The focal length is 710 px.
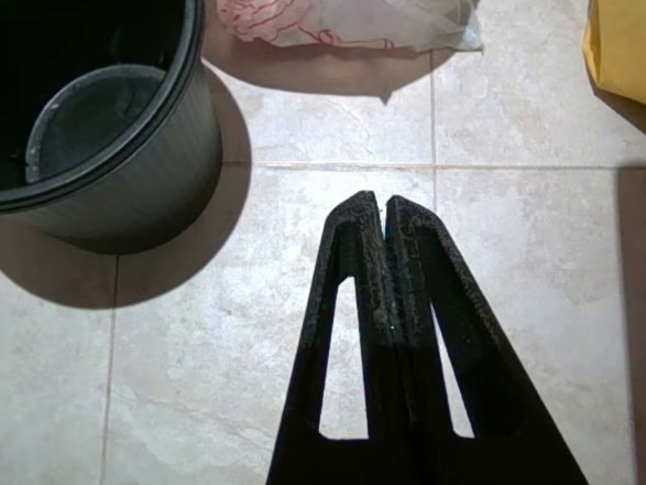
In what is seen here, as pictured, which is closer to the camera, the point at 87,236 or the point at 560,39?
the point at 87,236

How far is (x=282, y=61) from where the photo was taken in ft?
2.375

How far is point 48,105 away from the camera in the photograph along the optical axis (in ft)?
2.320

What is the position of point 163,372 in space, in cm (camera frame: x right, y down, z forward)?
(-15.2, 12.2, 66.5)

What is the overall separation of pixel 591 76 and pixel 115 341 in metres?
0.541

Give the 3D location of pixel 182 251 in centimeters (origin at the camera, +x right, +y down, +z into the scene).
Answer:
(-13.9, 0.9, 68.9)

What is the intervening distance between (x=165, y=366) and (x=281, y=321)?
0.117 m

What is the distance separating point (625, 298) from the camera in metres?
0.671

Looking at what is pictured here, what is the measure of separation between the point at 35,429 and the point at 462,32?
0.563m

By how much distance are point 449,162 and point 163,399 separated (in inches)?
14.14

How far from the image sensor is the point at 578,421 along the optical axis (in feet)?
2.128

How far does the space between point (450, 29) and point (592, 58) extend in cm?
14.7

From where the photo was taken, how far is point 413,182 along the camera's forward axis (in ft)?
2.281

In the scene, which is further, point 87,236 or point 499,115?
point 499,115

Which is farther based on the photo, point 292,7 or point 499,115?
point 499,115

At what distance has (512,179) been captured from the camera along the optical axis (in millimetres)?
695

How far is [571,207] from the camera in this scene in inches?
27.09

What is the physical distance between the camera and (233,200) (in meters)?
0.697

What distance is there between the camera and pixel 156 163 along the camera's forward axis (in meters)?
0.497

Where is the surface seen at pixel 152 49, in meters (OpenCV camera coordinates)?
(-0.166, -0.187, 0.681)

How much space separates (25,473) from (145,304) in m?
0.188
